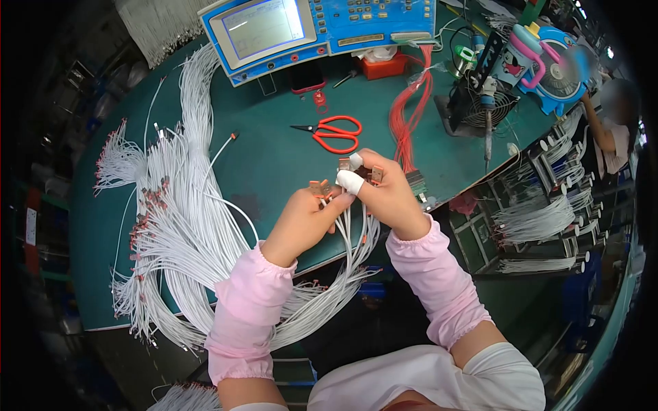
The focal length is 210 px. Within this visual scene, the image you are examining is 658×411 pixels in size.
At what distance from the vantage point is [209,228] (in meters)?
0.306

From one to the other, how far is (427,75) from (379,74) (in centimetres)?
12.6

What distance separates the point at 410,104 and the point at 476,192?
109.6cm

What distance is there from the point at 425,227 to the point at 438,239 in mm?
27

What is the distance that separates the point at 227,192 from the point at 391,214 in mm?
294

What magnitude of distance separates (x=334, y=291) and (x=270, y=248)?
19.2 centimetres

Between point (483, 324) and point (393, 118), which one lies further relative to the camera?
point (393, 118)

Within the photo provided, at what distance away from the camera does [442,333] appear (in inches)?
9.21

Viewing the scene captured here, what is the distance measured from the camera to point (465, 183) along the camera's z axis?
0.330 metres

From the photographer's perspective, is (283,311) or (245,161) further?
(245,161)

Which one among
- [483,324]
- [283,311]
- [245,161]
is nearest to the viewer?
[483,324]

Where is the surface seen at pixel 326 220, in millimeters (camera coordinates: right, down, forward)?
(-7, 26, 240)

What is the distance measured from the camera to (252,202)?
34.8 cm

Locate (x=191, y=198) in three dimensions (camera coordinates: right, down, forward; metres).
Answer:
(-0.255, 0.002, 0.321)

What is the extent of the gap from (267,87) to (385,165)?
34.0 centimetres

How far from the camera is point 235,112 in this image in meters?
0.414

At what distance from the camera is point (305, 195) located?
237 mm

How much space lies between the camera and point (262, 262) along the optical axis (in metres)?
0.215

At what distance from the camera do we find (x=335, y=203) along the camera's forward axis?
9.69 inches

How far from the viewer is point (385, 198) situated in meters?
0.220

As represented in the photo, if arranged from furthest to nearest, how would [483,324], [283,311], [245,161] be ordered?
[245,161], [283,311], [483,324]

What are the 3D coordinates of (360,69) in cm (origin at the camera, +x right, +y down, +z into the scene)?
(6.3, -28.6, 40.4)
